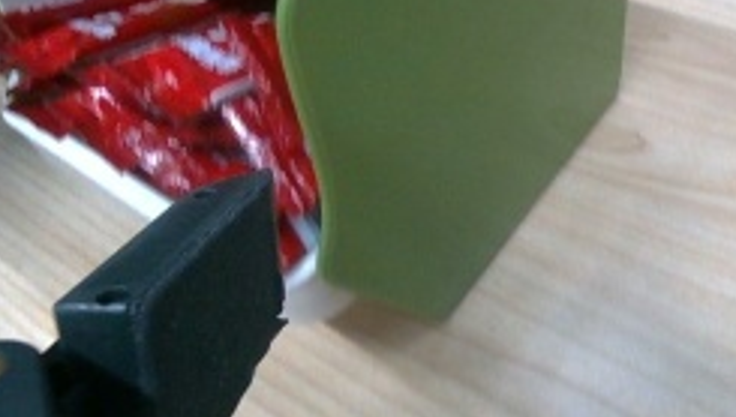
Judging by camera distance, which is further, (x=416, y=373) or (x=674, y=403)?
(x=416, y=373)

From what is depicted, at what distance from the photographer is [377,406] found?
0.19m

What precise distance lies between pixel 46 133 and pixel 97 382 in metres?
0.14

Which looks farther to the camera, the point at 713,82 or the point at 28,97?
the point at 713,82

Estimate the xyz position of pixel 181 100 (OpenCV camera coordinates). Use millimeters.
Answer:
(-47, -28, 178)

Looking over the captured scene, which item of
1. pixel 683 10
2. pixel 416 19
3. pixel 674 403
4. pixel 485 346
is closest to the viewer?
pixel 416 19

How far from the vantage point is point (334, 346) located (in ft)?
0.67

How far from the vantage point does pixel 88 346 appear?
66mm

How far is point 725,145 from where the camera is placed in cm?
21.8

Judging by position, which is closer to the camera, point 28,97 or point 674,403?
point 674,403

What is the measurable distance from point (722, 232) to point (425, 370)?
0.345ft

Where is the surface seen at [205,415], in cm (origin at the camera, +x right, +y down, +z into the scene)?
(-1.7, 2.3, 7.6)

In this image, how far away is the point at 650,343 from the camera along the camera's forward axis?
0.594 feet

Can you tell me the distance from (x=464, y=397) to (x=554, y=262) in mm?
53

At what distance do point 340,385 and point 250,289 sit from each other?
119 millimetres

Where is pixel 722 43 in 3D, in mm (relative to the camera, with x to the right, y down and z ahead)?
(148, -69, 251)

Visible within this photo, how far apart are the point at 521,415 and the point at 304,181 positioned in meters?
0.09

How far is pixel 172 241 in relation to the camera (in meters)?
0.08

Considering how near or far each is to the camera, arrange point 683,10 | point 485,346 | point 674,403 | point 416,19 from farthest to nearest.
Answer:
point 683,10 > point 485,346 > point 674,403 > point 416,19

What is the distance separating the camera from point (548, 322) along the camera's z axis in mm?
193

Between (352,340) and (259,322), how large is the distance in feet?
0.39

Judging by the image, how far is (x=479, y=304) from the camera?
0.20 metres

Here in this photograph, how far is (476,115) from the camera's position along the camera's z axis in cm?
16.2
